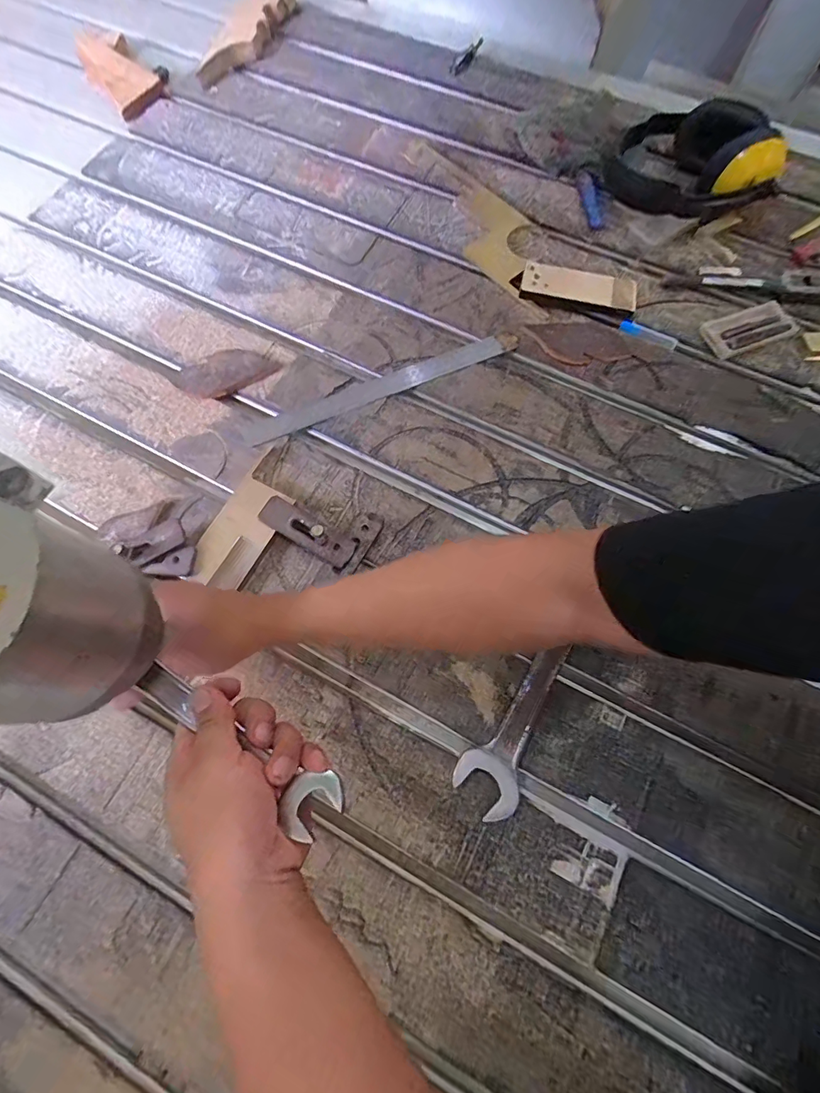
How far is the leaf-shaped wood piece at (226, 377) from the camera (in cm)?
51.6
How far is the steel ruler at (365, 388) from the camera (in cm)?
51.8
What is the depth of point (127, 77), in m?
0.664
